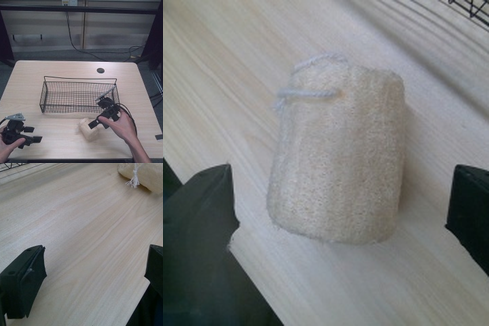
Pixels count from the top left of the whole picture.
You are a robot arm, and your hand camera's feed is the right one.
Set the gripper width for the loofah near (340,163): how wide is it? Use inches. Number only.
2.3
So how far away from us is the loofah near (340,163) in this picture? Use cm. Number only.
12.4
